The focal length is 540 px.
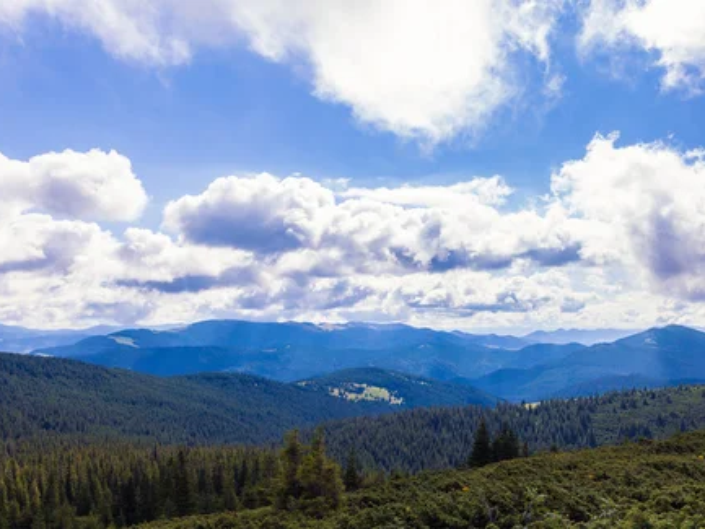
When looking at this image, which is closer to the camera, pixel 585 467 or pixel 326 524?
pixel 326 524

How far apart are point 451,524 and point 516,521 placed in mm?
4564

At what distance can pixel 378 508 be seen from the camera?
44.6m

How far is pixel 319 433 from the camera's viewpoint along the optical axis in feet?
246

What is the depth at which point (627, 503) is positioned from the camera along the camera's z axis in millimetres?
35801

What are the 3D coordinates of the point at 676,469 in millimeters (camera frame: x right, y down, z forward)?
(31506, 19992, 50222)

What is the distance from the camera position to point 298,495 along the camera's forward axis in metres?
67.3

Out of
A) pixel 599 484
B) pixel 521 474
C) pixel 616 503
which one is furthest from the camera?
pixel 521 474

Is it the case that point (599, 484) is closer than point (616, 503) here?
No

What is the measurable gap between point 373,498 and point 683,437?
166ft

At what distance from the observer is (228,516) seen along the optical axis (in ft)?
192

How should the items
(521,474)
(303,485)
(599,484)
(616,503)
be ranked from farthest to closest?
1. (303,485)
2. (521,474)
3. (599,484)
4. (616,503)

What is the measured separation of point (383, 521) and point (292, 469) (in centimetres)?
3182

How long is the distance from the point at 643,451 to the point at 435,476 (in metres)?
28.7

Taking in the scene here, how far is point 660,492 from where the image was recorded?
37535 mm

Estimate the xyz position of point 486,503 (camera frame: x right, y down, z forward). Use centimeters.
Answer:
(967, 1728, 3846)

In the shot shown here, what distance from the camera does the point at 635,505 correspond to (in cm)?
3399

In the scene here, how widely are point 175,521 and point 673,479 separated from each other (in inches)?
2150

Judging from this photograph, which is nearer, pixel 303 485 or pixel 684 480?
pixel 684 480

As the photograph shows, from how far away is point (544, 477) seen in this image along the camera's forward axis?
49.1 metres

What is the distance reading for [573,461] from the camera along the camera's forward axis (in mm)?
60429

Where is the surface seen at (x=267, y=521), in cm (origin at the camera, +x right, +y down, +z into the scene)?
(-771, 2391, 5133)

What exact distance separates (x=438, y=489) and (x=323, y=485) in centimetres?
1664
